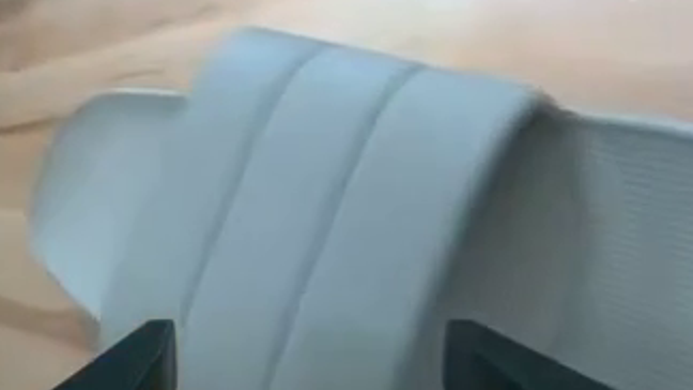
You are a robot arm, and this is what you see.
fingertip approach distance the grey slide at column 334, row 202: 3 cm
